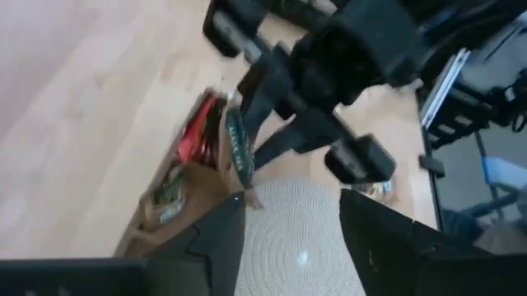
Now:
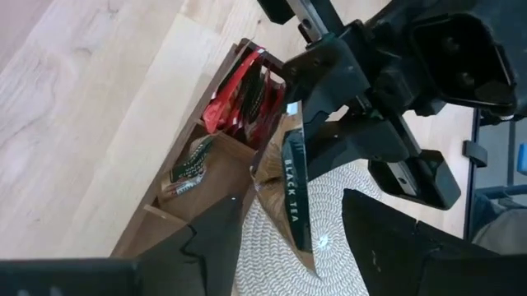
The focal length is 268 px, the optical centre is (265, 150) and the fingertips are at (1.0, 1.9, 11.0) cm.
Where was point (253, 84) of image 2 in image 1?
[216, 119]
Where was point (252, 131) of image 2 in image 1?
[219, 158]
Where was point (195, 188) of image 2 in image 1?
[176, 218]
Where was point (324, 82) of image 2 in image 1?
[262, 86]
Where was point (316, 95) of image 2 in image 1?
[257, 97]
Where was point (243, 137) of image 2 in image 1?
[213, 165]
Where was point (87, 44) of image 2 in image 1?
[78, 110]
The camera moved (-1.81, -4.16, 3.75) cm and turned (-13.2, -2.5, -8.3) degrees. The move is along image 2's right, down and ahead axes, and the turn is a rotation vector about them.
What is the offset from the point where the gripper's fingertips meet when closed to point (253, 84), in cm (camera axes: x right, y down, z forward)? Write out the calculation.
Same point in image 1: (216, 119)
Lens distortion: small
Corrected for the turn = (216, 119) rotated by (13.2, 2.5, 8.3) degrees = (235, 48)
Parallax in y = 48 - 84 = -36 px
Pixels from centre = 48 - 150 = -102 px
Depth = (focal length * move down - pixels from centre * move ahead) / parallax = (268 * (-4.16) - (-102) * 3.75) / (-36) = (-1114.88 - (-382.5)) / (-36) = -732.38 / (-36) = 20.3 cm
Right of the camera = (x - centre x) * depth / focal length = (253 - 265) * 20.3 / 268 = -0.9 cm
Down from the camera = (y - centre y) * depth / focal length = (84 - 150) * 20.3 / 268 = -5.0 cm
Offset = (right, down, depth) - fingertips = (-0.9, -5.0, 20.3) - (1.0, 1.9, 11.0) = (-1.9, -6.9, 9.3) cm
Is that point where the fingertips would close? no
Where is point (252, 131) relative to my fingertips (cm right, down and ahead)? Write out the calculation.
Same point in image 1: (219, 158)
Lens distortion: small
Corrected for the turn = (219, 158) rotated by (13.2, 2.5, 8.3) degrees = (234, 90)
Parallax in y = 90 - 131 = -41 px
Pixels from centre = 90 - 150 = -60 px
Depth = (focal length * move down - pixels from centre * move ahead) / parallax = (268 * (-4.16) - (-60) * 3.75) / (-41) = (-1114.88 - (-225)) / (-41) = -889.88 / (-41) = 21.7 cm
Right of the camera = (x - centre x) * depth / focal length = (252 - 265) * 21.7 / 268 = -1.1 cm
Down from the camera = (y - centre y) * depth / focal length = (131 - 150) * 21.7 / 268 = -1.5 cm
Offset = (right, down, depth) - fingertips = (-1.1, -1.5, 21.7) - (1.0, 1.9, 11.0) = (-2.1, -3.4, 10.7) cm
Is that point where the fingertips would close? no
